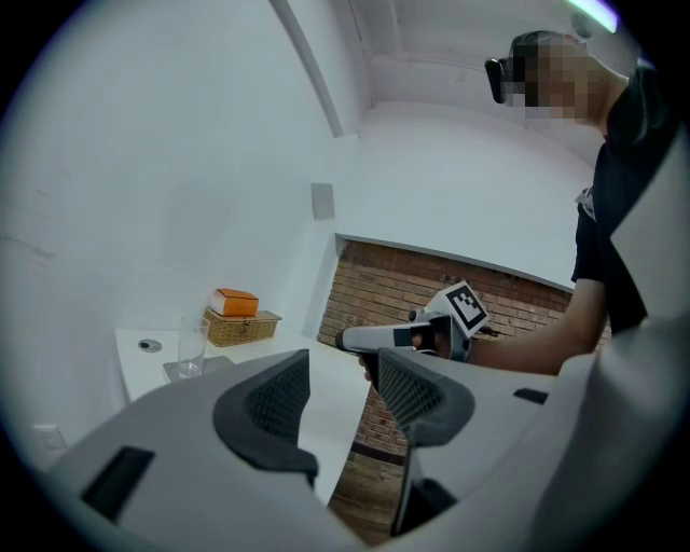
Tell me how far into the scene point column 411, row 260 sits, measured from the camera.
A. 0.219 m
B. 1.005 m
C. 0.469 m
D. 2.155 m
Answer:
B.
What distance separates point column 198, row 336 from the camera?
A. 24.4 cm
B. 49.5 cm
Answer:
A.
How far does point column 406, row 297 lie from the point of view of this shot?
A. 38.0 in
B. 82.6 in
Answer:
A.
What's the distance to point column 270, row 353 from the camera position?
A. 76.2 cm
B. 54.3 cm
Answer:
B.
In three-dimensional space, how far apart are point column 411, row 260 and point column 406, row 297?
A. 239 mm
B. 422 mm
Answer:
A.
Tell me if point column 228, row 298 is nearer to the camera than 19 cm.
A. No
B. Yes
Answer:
A.
